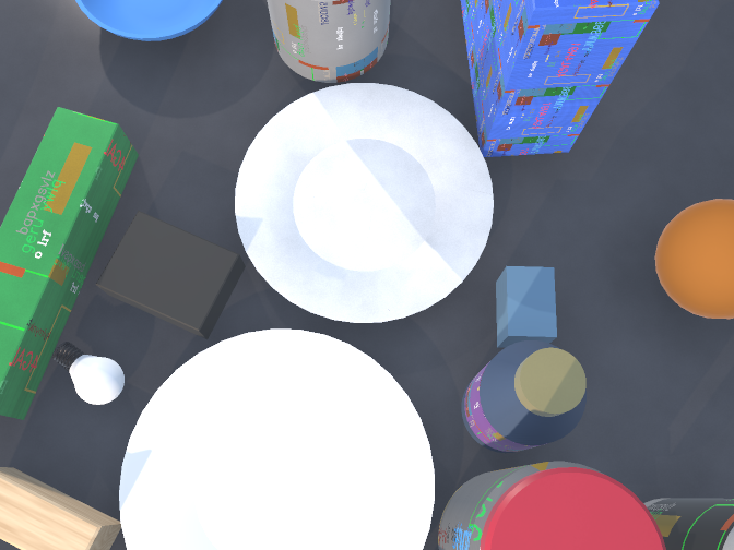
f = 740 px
* **the surface at [363, 475] distance from lens:** 43.3 cm
* **the plate at [364, 202] / the block at [34, 513] distance:** 26.1 cm
* **the box at [35, 267] z distance from camera:** 42.5 cm
* **lens-to-block at [34, 513] distance:** 39.1 cm
* **the plate at [364, 202] distance from lens:** 48.2 cm
* **closer to camera (the surface at [665, 349] vs the surface at [577, 8]):** the surface at [577, 8]
